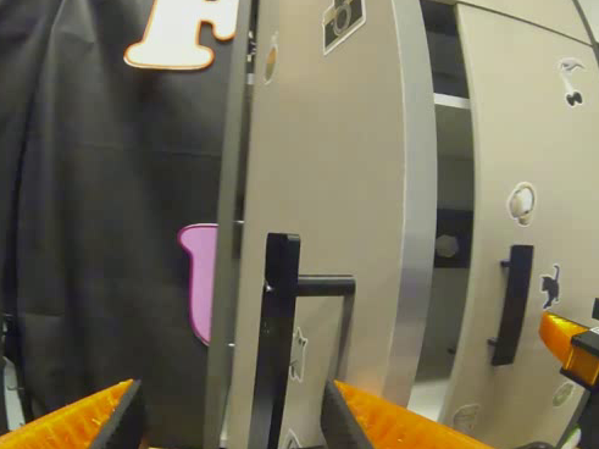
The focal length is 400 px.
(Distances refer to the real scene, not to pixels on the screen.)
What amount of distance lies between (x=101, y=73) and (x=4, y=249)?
0.415m

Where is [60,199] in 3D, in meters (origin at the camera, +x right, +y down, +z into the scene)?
(-0.419, -0.049, 0.593)

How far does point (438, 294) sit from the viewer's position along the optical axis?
0.655 meters

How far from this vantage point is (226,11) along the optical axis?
636 millimetres

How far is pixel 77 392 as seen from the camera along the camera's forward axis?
2.020 feet

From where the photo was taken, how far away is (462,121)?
18.27 inches

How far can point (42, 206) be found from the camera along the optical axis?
22.24 inches

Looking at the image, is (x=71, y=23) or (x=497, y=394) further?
(x=71, y=23)

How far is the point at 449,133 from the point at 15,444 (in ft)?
1.914

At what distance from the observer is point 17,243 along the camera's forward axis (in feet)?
1.763

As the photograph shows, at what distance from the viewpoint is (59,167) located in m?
0.588

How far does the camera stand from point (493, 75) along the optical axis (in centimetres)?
39.3

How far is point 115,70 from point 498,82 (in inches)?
25.53

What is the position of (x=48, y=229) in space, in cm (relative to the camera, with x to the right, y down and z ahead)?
(-43.2, 1.3, 57.4)

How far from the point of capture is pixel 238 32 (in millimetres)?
365

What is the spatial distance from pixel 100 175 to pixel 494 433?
766mm

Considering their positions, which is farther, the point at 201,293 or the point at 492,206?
the point at 201,293

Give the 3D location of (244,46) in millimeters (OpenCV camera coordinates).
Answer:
(-51, -209, 364)

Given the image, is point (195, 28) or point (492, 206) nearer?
point (492, 206)

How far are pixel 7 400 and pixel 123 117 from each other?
2.210 ft

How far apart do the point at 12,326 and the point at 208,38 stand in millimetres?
703
